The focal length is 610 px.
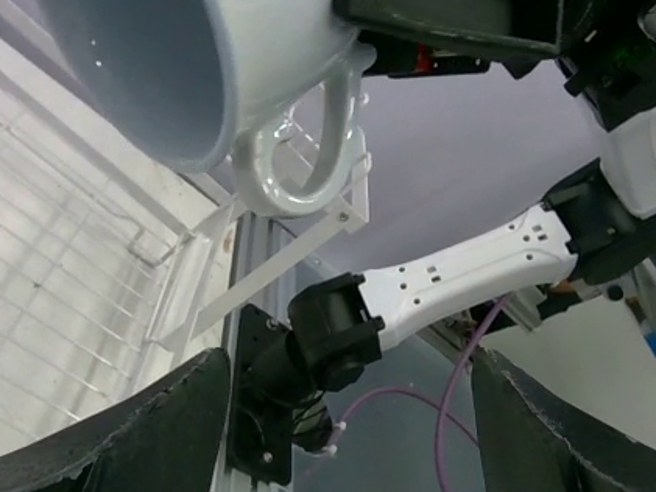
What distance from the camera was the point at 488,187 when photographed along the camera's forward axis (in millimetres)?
825

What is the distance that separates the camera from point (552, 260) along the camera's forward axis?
514 millimetres

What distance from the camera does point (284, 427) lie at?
577 millimetres

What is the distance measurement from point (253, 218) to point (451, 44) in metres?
0.666

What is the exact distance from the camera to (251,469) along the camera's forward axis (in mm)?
529

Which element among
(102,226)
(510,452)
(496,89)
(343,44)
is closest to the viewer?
(510,452)

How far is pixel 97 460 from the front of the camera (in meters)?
0.086

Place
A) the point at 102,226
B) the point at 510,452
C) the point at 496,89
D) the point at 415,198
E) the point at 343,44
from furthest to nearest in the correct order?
the point at 415,198, the point at 496,89, the point at 102,226, the point at 343,44, the point at 510,452

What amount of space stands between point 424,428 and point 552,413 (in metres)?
0.792

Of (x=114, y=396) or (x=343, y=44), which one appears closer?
(x=343, y=44)

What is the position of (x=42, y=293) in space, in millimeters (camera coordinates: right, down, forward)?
(-223, 38, 493)

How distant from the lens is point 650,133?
14.35 inches

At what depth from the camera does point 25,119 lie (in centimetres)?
60.4

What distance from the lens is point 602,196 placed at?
50.4 cm

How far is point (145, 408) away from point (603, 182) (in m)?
0.483

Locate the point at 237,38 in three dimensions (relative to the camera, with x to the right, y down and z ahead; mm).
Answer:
(-19, -44, 135)

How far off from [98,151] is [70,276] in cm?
13.7

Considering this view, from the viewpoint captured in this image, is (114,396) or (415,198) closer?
(114,396)

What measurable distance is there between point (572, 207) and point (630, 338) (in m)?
2.924

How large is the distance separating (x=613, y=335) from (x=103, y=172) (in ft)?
10.111

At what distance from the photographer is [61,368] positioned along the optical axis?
18.21 inches

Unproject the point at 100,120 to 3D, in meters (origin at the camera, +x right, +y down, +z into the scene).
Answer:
(-0.250, -0.137, 0.703)

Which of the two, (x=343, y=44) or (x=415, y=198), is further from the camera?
(x=415, y=198)
